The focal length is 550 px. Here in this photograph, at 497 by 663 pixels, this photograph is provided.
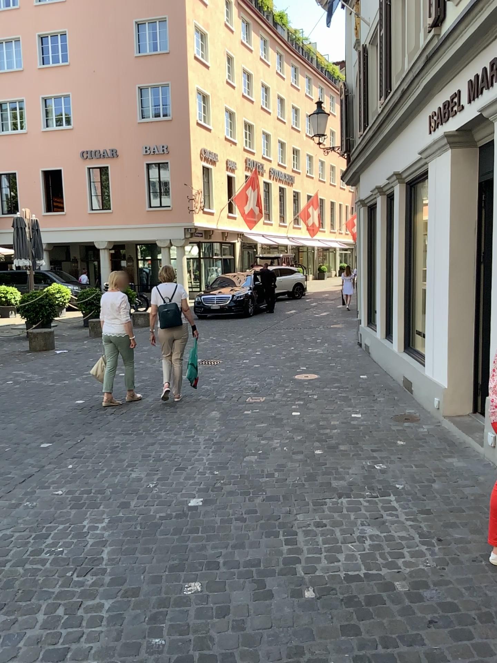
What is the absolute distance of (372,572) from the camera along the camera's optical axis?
9.14ft

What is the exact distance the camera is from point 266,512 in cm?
352

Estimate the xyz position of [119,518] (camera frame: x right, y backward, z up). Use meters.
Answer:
(-0.84, -3.56, -1.21)

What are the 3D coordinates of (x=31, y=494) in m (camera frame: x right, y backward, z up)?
(-1.58, -4.00, -1.20)

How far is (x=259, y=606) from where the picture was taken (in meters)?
2.57

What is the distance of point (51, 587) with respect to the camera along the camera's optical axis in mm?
2801

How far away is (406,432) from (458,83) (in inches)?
121

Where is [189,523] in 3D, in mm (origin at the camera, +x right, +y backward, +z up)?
(-377, -3436, -1203)

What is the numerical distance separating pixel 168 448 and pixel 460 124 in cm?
367

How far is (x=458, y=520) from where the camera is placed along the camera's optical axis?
3.30 metres

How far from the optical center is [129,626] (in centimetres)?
248

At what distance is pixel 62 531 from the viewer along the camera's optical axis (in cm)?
342

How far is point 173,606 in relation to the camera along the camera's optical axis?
261cm

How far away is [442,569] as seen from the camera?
278 cm
